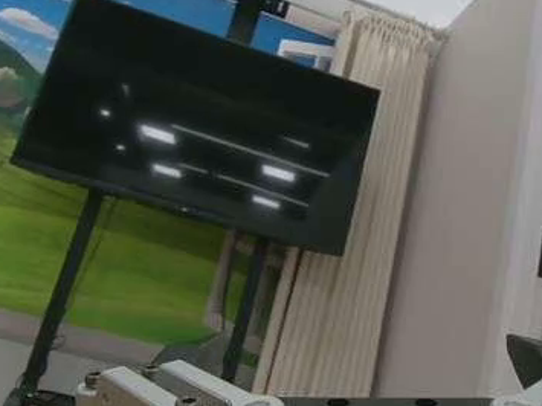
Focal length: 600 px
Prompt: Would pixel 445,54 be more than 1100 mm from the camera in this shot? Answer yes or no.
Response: Yes.

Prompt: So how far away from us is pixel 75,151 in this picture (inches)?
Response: Around 67.8 in.

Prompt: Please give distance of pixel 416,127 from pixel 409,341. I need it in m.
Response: Around 0.766 m.

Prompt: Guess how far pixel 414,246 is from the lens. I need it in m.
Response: Around 1.911 m.

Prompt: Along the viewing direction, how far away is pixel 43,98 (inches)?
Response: Around 68.2 in.

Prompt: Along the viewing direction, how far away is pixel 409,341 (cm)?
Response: Around 172.6 cm.

